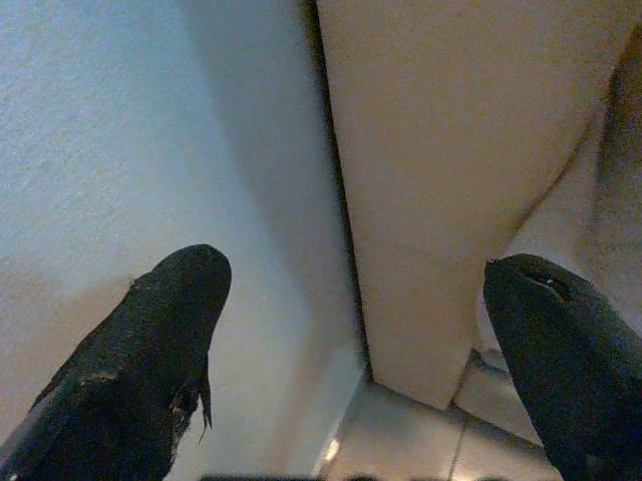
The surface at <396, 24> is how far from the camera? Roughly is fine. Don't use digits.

Twenty centimetres

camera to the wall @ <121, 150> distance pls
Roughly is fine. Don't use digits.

Fifteen centimetres

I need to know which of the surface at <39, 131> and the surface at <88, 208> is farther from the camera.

The surface at <88, 208>

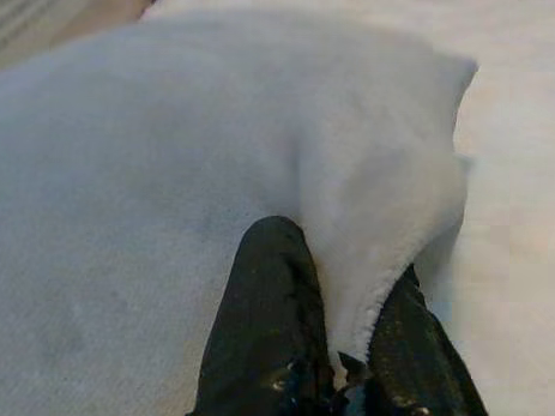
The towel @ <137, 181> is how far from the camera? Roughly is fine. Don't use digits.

Eleven centimetres

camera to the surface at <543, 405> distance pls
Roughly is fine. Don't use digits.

Twenty-three centimetres

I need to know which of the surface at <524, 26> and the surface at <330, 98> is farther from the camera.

The surface at <524, 26>

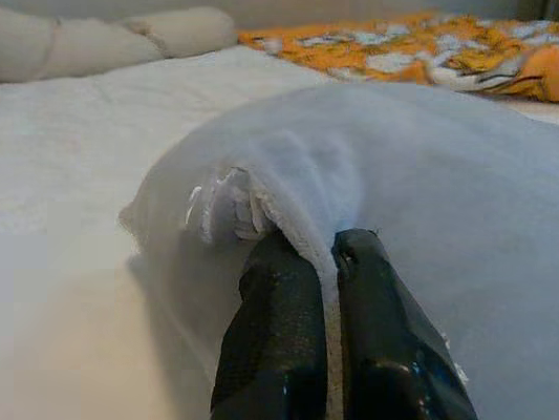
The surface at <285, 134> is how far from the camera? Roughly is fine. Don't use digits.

Eleven centimetres

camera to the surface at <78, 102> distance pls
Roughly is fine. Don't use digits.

Eighty-six centimetres

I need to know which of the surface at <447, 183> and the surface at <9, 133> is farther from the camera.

The surface at <9, 133>

